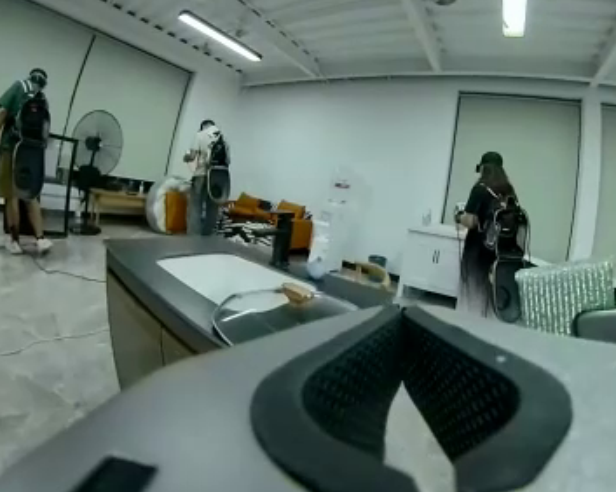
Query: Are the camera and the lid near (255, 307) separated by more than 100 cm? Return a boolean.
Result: false
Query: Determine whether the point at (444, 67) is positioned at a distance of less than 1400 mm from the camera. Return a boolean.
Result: false
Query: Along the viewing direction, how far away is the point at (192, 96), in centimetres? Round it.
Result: Estimated at 413 cm.
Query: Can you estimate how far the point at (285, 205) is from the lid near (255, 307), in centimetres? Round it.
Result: Close to 361 cm.
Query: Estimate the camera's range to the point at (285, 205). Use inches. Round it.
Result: That's 163 in.
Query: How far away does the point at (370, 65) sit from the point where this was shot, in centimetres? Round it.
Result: The depth is 305 cm.
